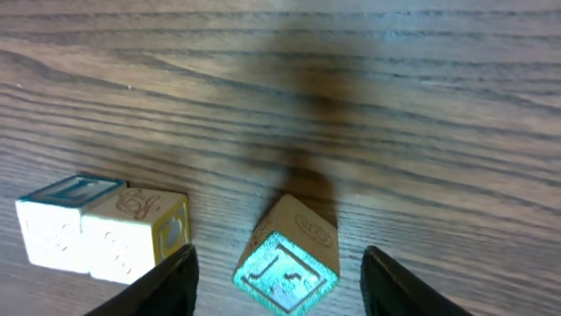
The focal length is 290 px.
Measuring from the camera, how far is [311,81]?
0.109m

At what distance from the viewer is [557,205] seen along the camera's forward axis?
10.7 centimetres

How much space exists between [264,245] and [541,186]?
10.6cm

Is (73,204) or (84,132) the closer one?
(73,204)

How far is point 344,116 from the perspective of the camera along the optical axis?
0.363ft

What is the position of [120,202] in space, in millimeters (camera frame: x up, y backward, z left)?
(-19, -121, 67)

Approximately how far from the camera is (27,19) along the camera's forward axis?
12.2 centimetres

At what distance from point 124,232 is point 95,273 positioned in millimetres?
27

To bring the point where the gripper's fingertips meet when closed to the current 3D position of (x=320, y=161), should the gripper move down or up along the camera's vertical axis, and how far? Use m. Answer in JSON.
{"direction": "up", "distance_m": 0.033}

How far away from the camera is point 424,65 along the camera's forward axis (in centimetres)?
10.1

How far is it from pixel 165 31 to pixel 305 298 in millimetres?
116

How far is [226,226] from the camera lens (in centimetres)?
13.4

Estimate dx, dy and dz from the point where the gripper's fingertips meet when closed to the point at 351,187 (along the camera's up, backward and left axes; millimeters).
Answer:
(22, -24, -31)

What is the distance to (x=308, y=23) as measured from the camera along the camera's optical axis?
10.4 centimetres

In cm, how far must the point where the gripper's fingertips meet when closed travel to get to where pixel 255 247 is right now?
1.0

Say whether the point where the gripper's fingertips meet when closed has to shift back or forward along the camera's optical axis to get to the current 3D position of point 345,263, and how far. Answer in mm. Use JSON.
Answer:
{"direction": "forward", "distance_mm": 34}

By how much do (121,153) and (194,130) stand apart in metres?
0.040

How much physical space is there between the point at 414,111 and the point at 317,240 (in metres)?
0.060

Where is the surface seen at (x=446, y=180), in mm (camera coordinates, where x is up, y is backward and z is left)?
(-9, -111, -66)

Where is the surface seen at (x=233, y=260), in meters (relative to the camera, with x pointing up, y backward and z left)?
(-0.051, -0.139, 0.022)

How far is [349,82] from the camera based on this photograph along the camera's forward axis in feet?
0.351

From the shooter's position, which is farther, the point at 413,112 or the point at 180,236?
the point at 180,236

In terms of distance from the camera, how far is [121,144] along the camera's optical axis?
13.2 centimetres

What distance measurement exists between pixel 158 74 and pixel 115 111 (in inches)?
1.12
